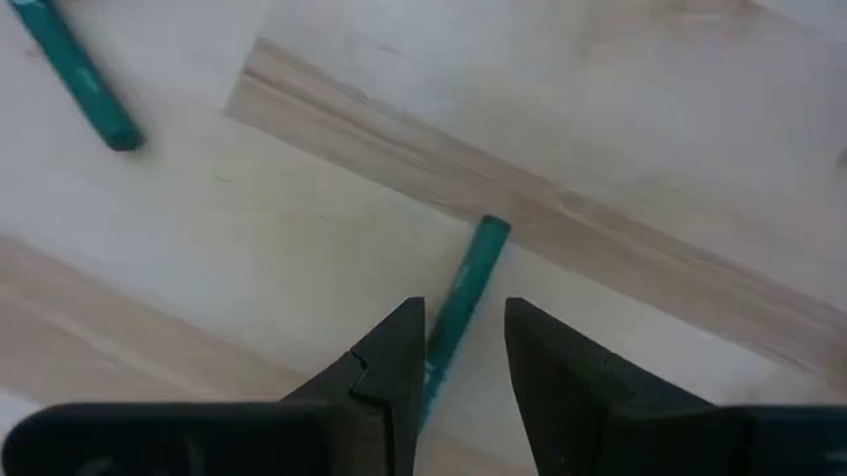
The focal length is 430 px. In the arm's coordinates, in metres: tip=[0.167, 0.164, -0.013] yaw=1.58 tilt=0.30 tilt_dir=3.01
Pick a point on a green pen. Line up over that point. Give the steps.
Green pen: pixel (115, 127)
Spot straight below the gripper: (465, 309)
Gap right in the picture ≈ -0.089 m
Gap up in the picture ≈ 0.047 m
Picture right, in the arm's axes = (cos(yaw), sin(yaw)) = (cos(1.58), sin(1.58)) = (-0.009, 1.000)
Picture up, in the arm's axes = (-sin(yaw), cos(yaw)) = (-1.000, -0.009)
Move = gap right × picture right + gap up × picture up = -0.089 × (-0.009, 1.000) + 0.047 × (-1.000, -0.009) = (-0.046, -0.089) m
Target = tip + move = (0.167, 0.164) + (-0.046, -0.089) = (0.121, 0.075) m
Length of the move = √((-0.046)² + (-0.089)²) = 0.100 m
Lined up before the move (within 0.02 m)? 0.100 ≥ 0.02, so no
